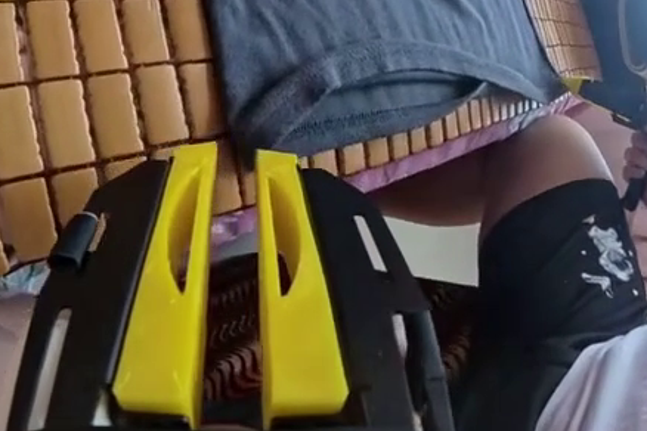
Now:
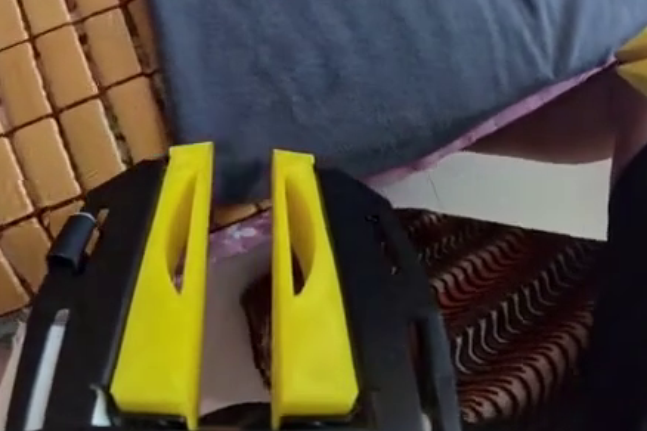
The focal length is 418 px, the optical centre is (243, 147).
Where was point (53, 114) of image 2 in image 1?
[81, 76]
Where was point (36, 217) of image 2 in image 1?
[44, 178]
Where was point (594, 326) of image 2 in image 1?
[470, 346]
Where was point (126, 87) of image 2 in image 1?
[153, 70]
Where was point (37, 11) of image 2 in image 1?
out of view
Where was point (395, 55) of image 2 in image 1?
[359, 99]
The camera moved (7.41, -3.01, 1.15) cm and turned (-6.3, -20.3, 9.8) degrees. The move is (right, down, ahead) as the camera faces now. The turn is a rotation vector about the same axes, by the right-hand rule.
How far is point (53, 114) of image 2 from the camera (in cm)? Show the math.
Match in image 1: (81, 76)
Lens distortion: too large to triangulate
Depth by eye ≈ 18.2 cm
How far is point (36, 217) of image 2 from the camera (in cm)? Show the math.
Match in image 1: (44, 178)
Lens distortion: too large to triangulate
Depth by eye ≈ 17.7 cm
